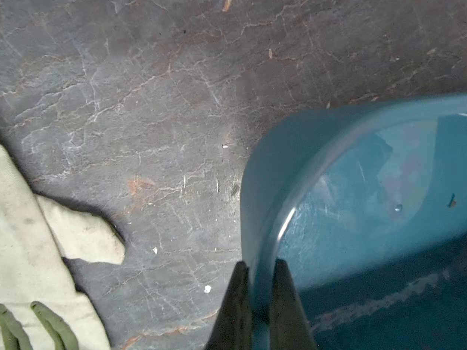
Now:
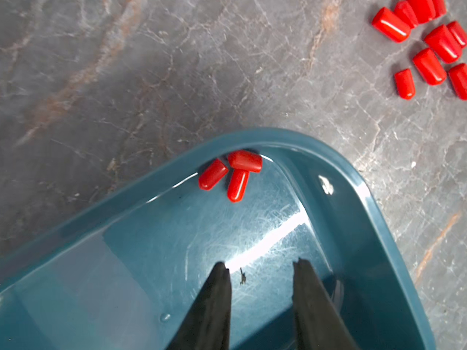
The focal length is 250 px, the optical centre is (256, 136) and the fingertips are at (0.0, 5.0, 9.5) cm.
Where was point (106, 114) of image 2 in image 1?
[457, 11]
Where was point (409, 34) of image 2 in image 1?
out of view
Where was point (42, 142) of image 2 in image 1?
[406, 5]
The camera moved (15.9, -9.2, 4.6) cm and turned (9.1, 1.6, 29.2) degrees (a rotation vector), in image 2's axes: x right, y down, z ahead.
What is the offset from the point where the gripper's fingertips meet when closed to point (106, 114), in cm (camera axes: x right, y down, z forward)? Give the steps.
In image 1: (457, 11)
Lens distortion: small
Corrected for the turn = (457, 11) rotated by (-9.1, -1.6, -29.2) degrees = (362, -12)
Parallax in x = 362 - 106 = 256 px
Pixels from centre = 362 - 256 = 106 px
Depth = (focal length × move right - pixels from centre × move ahead) / parallax = (250 × 15.9 - 106 × 4.6) / 256 = (3975 - 487.6) / 256 = 3487.4 / 256 = 13.6 cm
Right of the camera = (x - centre x) × depth / focal length = (106 - 256) × 13.6 / 250 = -8.2 cm
Down from the camera = (y - centre y) × depth / focal length = (114 - 136) × 13.6 / 250 = -1.2 cm
From the fingertips = (right, down, depth) - fingertips = (-8.2, -1.2, 13.6) - (0.0, 5.0, 9.5) = (-8.2, -6.2, 4.1) cm
If I closed now, would that point be between the fingertips? no
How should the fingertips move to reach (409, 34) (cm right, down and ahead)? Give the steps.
In image 1: out of view, so can't triangulate
Depth ≈ 15.2 cm
Right of the camera ≈ 9.3 cm
Down from the camera ≈ -5.8 cm
From the fingertips = (right, down, depth) - fingertips = (9.3, -5.8, 15.2) - (0.0, 5.0, 9.5) = (9.3, -10.8, 5.7) cm
If I closed now, would that point be between the fingertips? no
